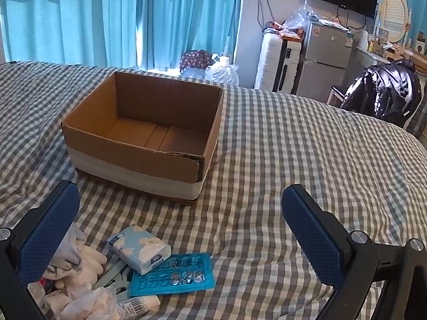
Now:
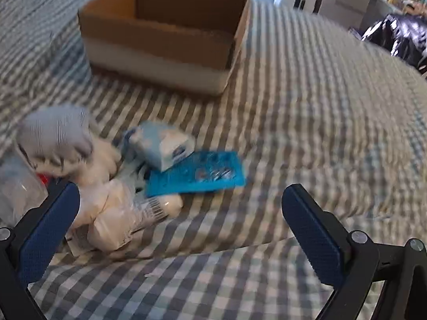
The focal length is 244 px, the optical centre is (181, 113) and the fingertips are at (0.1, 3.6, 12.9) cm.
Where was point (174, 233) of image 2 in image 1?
out of view
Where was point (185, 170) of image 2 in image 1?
[162, 274]
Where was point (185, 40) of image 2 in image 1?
[159, 158]
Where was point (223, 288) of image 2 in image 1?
out of view
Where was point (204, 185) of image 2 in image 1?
[179, 288]
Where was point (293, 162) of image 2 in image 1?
[263, 258]
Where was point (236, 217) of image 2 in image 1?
[207, 312]
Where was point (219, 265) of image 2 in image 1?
out of view
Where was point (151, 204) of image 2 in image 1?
[132, 303]
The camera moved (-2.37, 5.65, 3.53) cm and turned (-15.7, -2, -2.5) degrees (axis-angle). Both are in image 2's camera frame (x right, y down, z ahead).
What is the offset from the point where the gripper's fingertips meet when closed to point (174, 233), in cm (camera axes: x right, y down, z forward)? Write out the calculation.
Match in image 1: out of view, so can't triangulate
Depth by eye ≈ 19.5 cm
Right of the camera ≈ -0.6 cm
Down from the camera ≈ 10.5 cm
From the fingertips = (right, down, depth) - fingertips = (-0.6, 10.5, 19.5) - (0.1, 3.6, 12.9) = (-0.7, 6.9, 6.6) cm
Between the fingers? no
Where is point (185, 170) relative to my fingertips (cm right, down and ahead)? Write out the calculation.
Match in image 1: (162, 274)
Lens distortion: too large to triangulate
Depth by eye ≈ 24.7 cm
Right of the camera = (x - centre x) * depth / focal length = (185 - 181) * 24.7 / 244 = 0.4 cm
Down from the camera = (y - centre y) * depth / focal length = (170 - 113) * 24.7 / 244 = 5.8 cm
From the fingertips = (right, down, depth) - fingertips = (0.4, 5.8, 24.7) - (0.1, 3.6, 12.9) = (0.3, 2.2, 11.8) cm
Between the fingers? no
